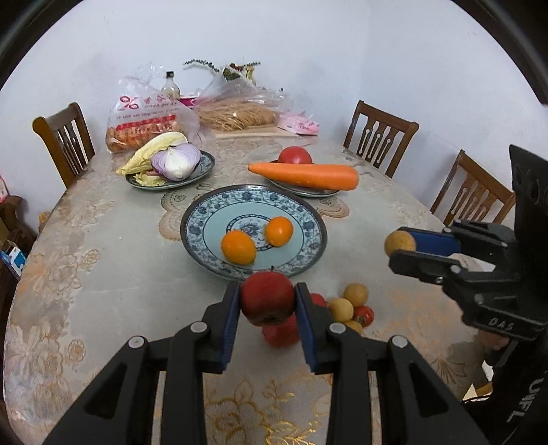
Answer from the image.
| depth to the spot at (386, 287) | 8.6 inches |
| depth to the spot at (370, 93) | 43.2 inches |
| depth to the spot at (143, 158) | 11.9 inches |
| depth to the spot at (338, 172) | 12.5 inches |
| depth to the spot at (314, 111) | 47.7 inches |
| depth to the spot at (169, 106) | 17.8 inches |
